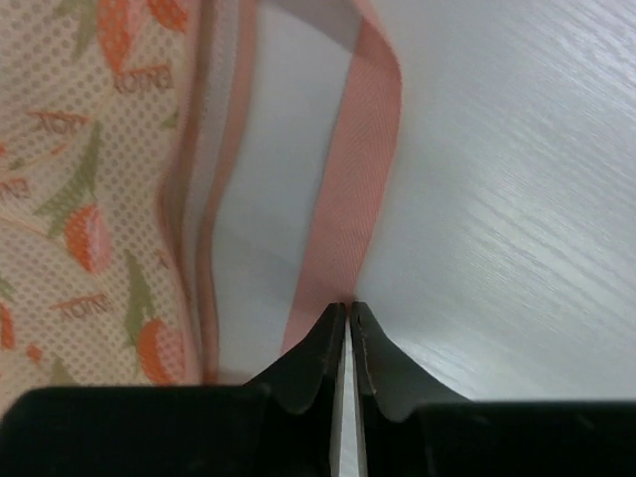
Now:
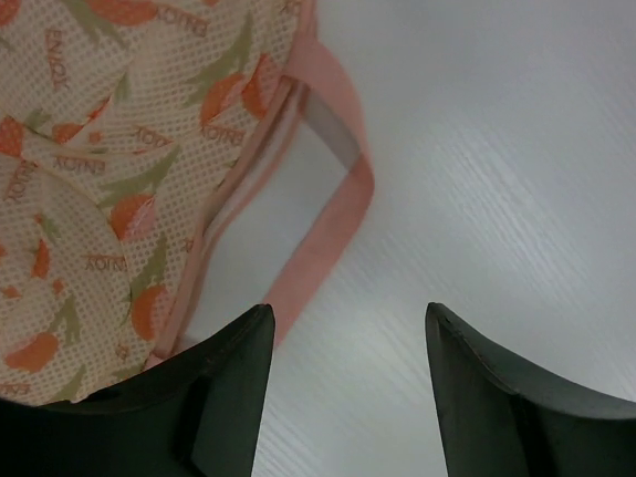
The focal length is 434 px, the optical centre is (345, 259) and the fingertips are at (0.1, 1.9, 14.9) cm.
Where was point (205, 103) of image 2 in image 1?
[103, 39]
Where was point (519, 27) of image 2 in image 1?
out of view
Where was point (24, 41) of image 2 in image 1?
out of view
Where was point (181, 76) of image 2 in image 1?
[41, 8]
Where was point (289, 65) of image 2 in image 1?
out of view
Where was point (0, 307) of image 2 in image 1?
out of view
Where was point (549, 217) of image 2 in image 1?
out of view
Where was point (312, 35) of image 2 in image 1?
out of view
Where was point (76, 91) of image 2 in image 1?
out of view
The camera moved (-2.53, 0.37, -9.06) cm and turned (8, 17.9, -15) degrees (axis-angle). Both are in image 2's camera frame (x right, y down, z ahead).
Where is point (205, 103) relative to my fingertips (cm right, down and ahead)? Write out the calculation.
In image 1: (103, 39)
Lens distortion: small
With the camera's turn undone = (103, 39) rotated by (-8, -17.9, 15) degrees = (-11, -11)
Parallax in x = -11 - 205 = -216 px
Pixels from centre = -11 - 345 = -356 px
Depth = (focal length * move right - pixels from centre * move ahead) / parallax = (434 * (-2.53) - (-356) * (-9.06)) / (-216) = (-1098.02 - 3225.36) / (-216) = -4323.38 / (-216) = 20.0 cm
Right of the camera = (x - centre x) * depth / focal length = (205 - 345) * 20.0 / 434 = -6.5 cm
Down from the camera = (y - centre y) * depth / focal length = (103 - 259) * 20.0 / 434 = -7.2 cm
Offset = (right, down, depth) - fingertips = (-6.5, -7.2, 20.0) - (0.1, 1.9, 14.9) = (-6.6, -9.1, 5.1) cm
Is that point where the fingertips would close? no
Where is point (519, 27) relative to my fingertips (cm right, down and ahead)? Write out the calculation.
In image 1: out of view, so can't triangulate
Depth by eye ≈ 21.7 cm
Right of the camera ≈ 8.8 cm
Down from the camera ≈ -11.8 cm
Offset = (right, down, depth) - fingertips = (8.8, -11.8, 21.7) - (0.1, 1.9, 14.9) = (8.7, -13.7, 6.8) cm
Is that point where the fingertips would close? no
